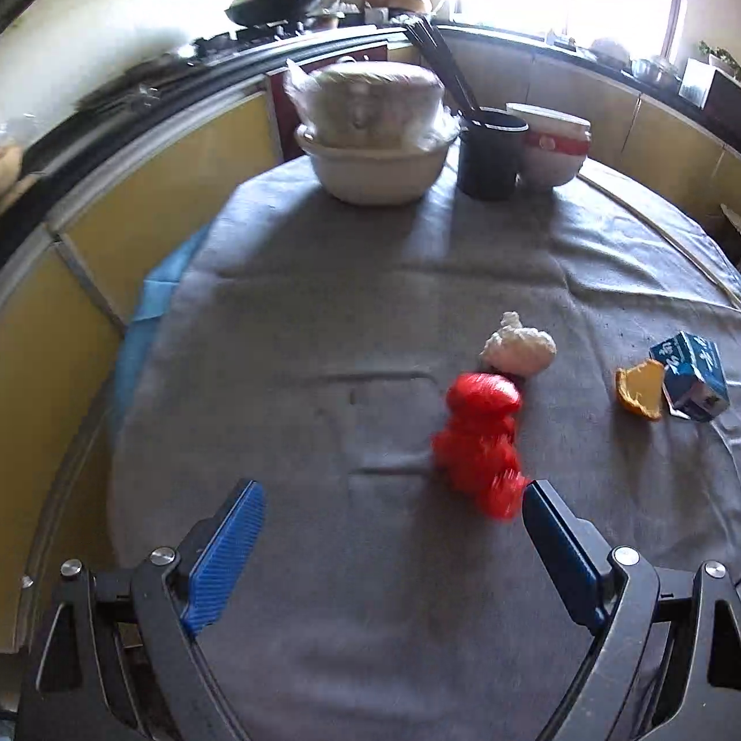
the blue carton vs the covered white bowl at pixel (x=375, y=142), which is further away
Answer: covered white bowl
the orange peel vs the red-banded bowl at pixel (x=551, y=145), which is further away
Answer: red-banded bowl
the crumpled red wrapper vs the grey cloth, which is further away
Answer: grey cloth
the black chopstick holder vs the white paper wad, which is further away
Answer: black chopstick holder
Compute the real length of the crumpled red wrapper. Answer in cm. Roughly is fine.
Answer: 8
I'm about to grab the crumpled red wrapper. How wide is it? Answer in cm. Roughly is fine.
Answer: 5
